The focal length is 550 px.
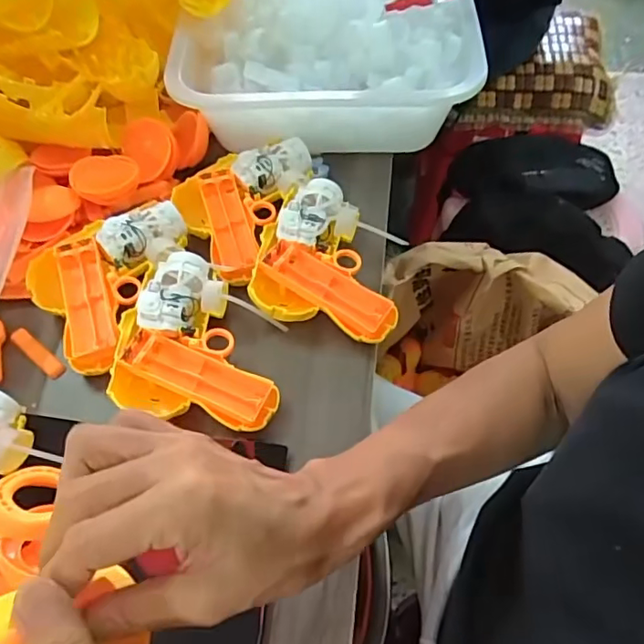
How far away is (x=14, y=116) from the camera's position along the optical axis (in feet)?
1.639

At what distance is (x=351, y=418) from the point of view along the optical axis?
414 millimetres

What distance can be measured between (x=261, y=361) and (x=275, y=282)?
0.224 feet

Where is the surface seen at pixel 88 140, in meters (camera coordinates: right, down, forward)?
(-0.220, -0.171, 0.524)

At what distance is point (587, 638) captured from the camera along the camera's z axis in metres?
0.215

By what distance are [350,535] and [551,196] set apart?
77.8 cm

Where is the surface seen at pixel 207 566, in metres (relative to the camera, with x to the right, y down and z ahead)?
(-0.045, 0.096, 0.218)

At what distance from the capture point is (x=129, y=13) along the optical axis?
1.771ft

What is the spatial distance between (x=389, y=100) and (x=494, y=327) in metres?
0.428

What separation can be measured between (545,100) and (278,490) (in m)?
1.016

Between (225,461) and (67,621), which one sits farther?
(225,461)

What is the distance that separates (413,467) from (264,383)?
0.510ft

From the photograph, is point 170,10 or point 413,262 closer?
point 170,10

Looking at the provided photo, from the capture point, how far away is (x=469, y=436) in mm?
314

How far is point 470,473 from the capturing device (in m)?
0.321

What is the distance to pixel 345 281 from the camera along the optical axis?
1.478ft

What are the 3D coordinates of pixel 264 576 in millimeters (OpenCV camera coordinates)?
(-23, 103, 224)

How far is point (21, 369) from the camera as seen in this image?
450mm

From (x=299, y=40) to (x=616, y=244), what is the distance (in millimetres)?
566

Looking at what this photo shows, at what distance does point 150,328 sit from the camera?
42.1 centimetres

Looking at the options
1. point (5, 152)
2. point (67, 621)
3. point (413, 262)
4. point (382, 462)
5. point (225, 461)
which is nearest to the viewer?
point (67, 621)

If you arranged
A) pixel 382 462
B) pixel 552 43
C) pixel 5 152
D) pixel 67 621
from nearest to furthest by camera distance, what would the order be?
pixel 67 621 → pixel 382 462 → pixel 5 152 → pixel 552 43

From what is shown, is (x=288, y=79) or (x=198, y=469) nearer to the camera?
(x=198, y=469)
